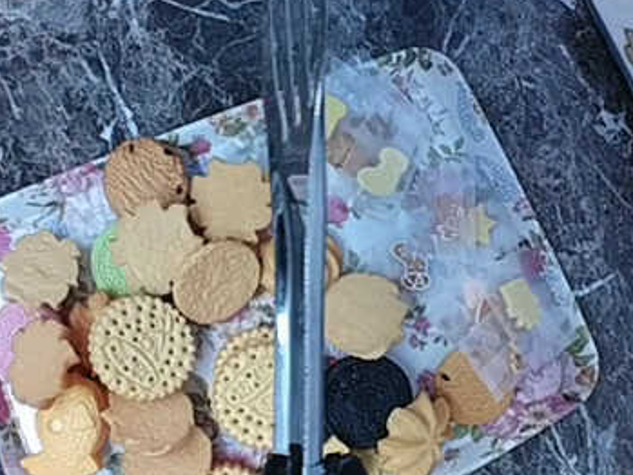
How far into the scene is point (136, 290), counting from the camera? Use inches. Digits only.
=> 10.9
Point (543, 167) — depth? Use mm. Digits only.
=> 341
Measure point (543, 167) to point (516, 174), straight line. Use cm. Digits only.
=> 1.9
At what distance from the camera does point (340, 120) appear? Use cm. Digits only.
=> 31.6
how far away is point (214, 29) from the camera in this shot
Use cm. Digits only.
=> 33.3
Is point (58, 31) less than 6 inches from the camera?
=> no
